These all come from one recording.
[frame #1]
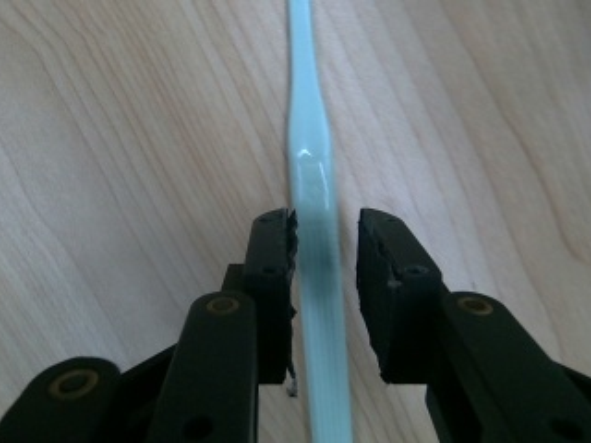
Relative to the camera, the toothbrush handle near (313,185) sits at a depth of 0.113 m.
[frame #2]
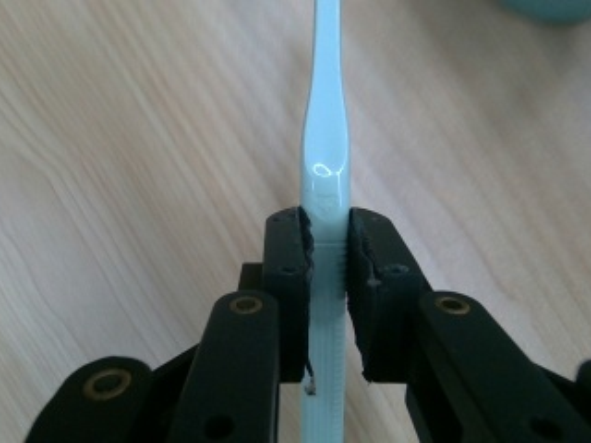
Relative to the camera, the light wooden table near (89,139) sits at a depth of 0.139 m.
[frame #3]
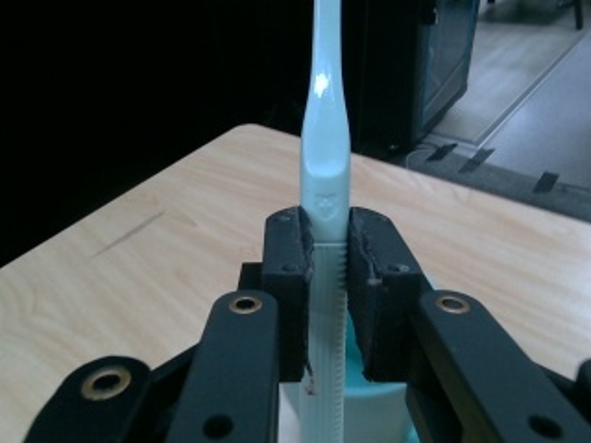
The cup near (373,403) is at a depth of 0.168 m.
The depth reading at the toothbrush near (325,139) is 0.094 m.
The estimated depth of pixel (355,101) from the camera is 1.520 m.
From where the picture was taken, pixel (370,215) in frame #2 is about 0.099 m away.
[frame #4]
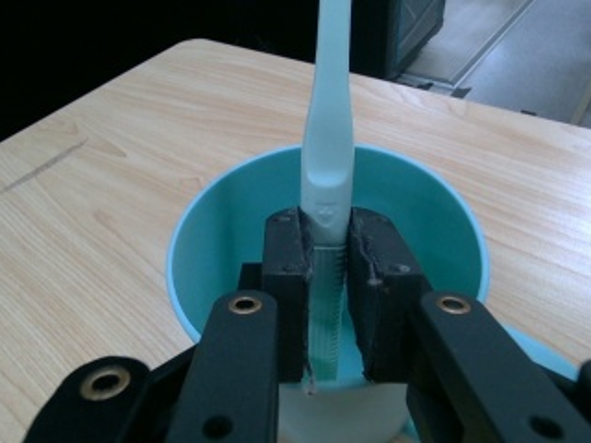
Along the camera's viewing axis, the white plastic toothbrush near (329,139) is 0.092 m out.
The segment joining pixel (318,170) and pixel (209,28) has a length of 1.340 m.
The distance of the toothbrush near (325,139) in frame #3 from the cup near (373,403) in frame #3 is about 0.124 m.
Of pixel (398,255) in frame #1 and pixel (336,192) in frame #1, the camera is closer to pixel (398,255) in frame #1.
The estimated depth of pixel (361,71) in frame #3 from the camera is 1.435 m.
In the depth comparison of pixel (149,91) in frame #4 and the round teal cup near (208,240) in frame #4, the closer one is the round teal cup near (208,240) in frame #4.
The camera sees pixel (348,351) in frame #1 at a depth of 0.115 m.
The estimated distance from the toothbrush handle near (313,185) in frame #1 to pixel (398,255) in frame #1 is 0.041 m.
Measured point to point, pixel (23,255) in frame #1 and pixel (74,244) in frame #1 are 0.015 m apart.
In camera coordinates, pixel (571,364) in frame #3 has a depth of 0.257 m.
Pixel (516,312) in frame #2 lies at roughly 0.144 m from the camera.
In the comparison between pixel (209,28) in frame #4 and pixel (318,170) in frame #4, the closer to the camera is pixel (318,170) in frame #4.
